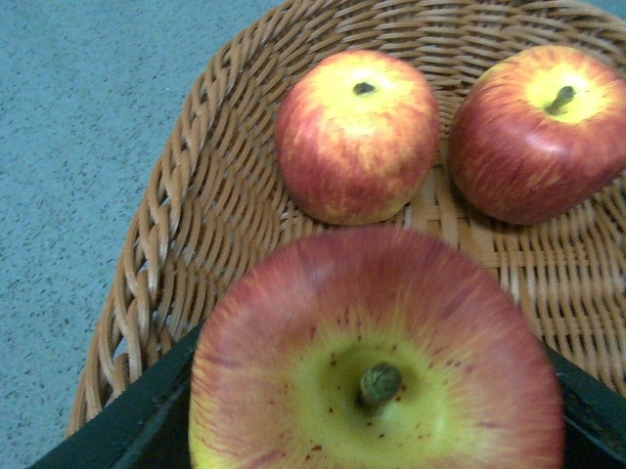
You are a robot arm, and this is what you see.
For the TCP to aim directly at the brown wicker basket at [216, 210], the required in-plane correction is 4.6 cm left and 0.3 cm up.
Looking down the gripper's axis, the fingertips are behind the brown wicker basket by 6.1 cm.
